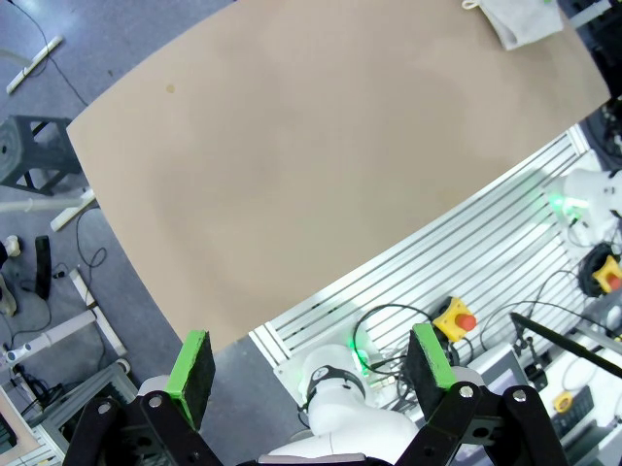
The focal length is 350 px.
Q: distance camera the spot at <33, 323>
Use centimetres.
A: 163.2cm or so.
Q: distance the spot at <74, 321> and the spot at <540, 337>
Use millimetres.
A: Close to 1830mm.
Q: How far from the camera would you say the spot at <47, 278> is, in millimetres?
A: It's about 1578mm away.
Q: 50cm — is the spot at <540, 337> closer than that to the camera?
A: no
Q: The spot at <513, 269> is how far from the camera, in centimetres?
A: Estimated at 79.7cm.
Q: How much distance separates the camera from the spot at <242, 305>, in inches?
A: Maybe 26.3in.
